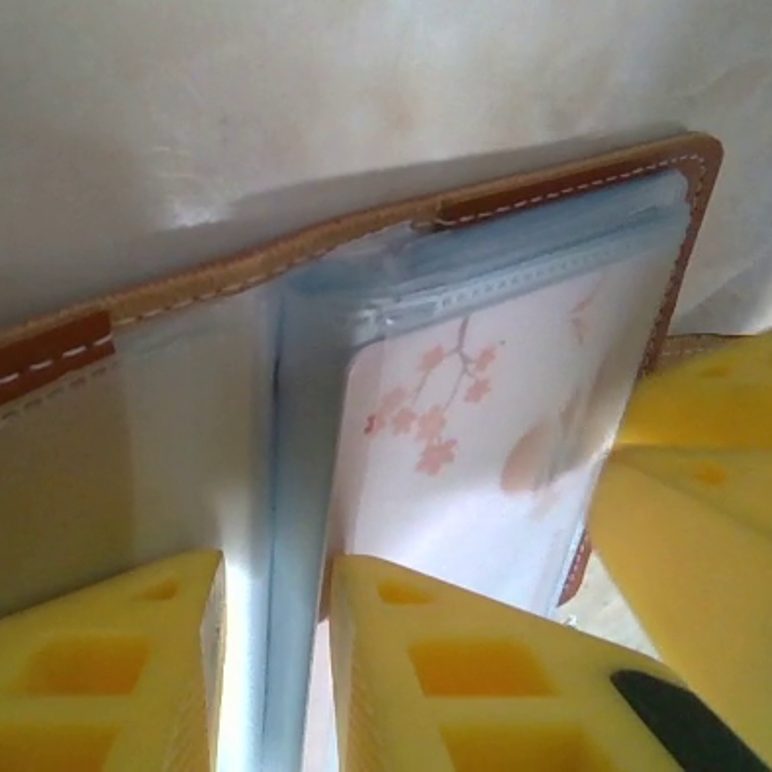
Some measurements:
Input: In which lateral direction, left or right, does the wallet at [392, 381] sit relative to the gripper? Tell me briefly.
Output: To bring the tool in line with the wallet at [392, 381], nudge it right.
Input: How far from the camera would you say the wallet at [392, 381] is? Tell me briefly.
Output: Along the camera's viewing axis, the wallet at [392, 381] is 3.2 inches out.
